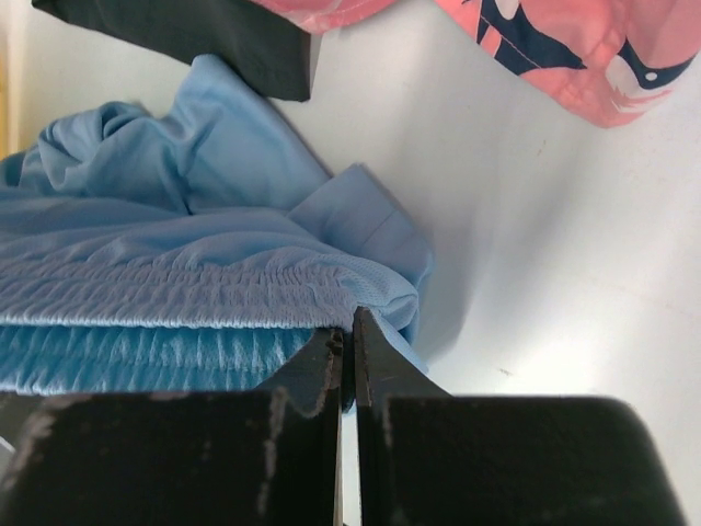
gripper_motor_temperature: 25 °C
(1) depth from camera for the surface at (608, 382)
In inches, please. Tell me briefly.
Solution: About 9 inches from the camera.
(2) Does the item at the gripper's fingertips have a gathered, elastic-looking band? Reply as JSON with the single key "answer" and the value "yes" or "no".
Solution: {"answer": "yes"}
(3) need distance the shorts at pixel (198, 289) to the surface at (608, 382)
In inches, please. Tell me briefly.
Solution: Just about 8 inches.
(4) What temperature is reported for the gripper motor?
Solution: 25 °C
(5) What depth does the camera see the shorts at pixel (198, 289) at, in inches? Tell me briefly.
Solution: It's about 6 inches away.
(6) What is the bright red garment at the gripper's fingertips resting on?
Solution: The garment is light blue, not red; it's on a white surface.
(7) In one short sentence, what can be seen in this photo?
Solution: Black gripper fingers, a light blue garment, a pink patterned cloth and a piece of black fabric are seen over a white surface.
